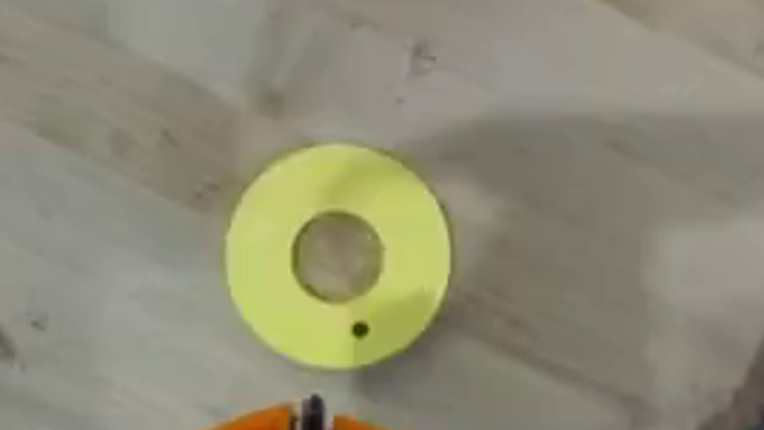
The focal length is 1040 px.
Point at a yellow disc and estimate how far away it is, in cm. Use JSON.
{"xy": [332, 177], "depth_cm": 40.2}
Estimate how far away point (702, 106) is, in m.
0.399
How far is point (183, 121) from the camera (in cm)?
41.9
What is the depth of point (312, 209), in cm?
40.6
